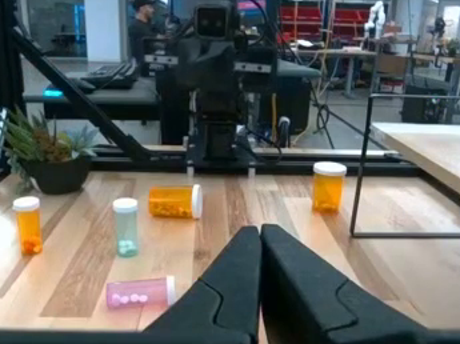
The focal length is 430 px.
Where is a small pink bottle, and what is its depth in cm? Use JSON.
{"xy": [143, 292], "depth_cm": 42.8}
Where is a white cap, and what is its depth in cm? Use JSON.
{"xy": [336, 172], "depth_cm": 64.7}
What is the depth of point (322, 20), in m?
3.949
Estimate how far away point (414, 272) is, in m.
0.499
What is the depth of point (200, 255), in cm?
52.4
